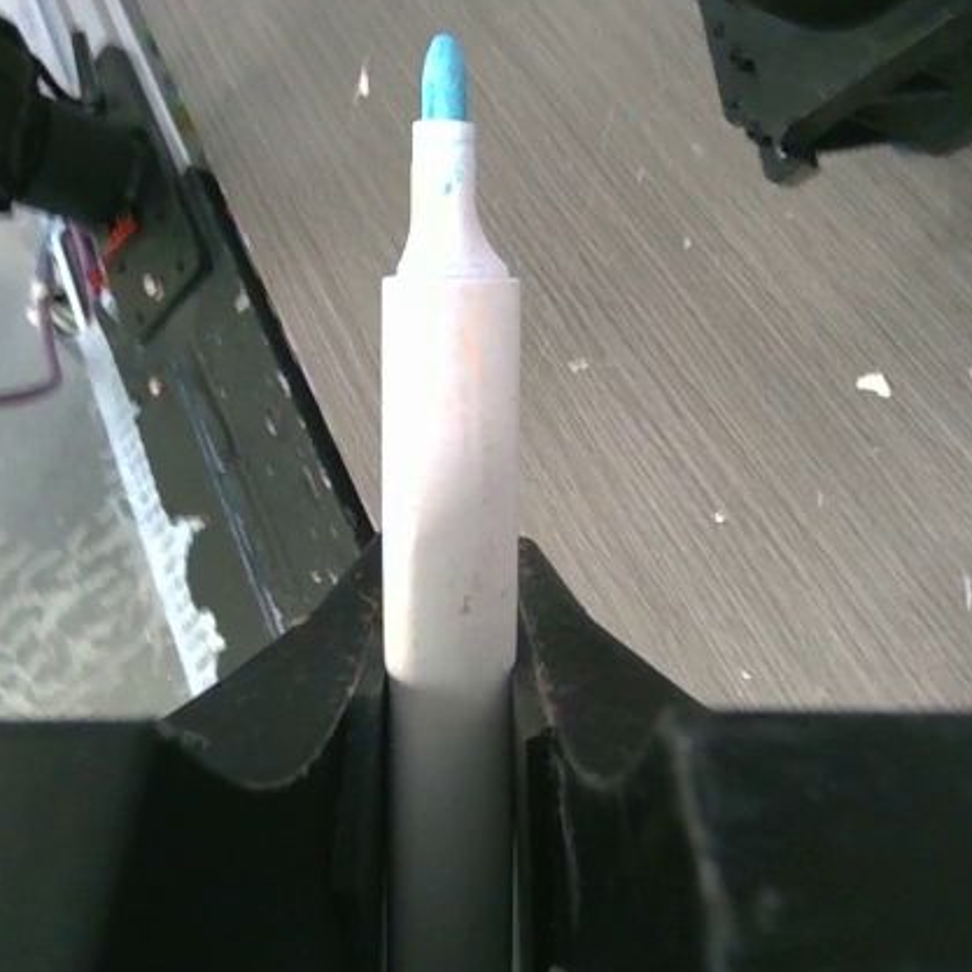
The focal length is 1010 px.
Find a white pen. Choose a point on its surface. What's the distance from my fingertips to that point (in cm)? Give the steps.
Where the fingertips would meet: at (449, 554), depth ≈ 14.9 cm
White pen: at (448, 420), depth ≈ 9.0 cm
Ahead = object depth − fingertip depth = 9.0 − 14.9 = -5.9 cm
Right of the fingertips ≈ 0.1 cm
Down from the fingertips ≈ -1.9 cm
Straight-line distance = √(ahead² + right² + down²) = √((-5.9)² + 0.1² + (-1.9)²) = 6.2 cm
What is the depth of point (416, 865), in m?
0.09
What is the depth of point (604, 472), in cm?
35.4
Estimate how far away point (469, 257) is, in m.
0.09
